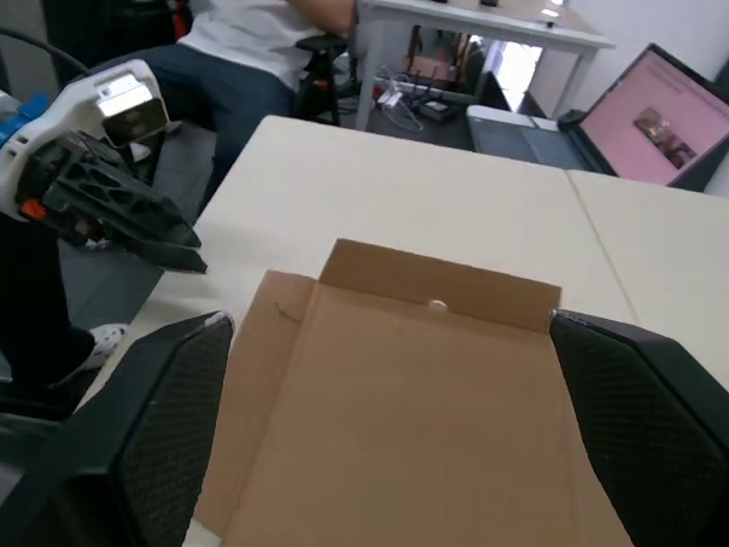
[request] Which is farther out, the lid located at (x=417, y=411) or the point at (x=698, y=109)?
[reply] point at (x=698, y=109)
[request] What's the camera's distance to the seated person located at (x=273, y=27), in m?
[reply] 1.304
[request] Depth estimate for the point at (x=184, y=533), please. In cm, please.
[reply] 7.1
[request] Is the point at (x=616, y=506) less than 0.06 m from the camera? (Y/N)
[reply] N
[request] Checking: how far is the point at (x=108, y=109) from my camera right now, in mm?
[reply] 288
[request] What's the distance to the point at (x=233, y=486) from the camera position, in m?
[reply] 0.242
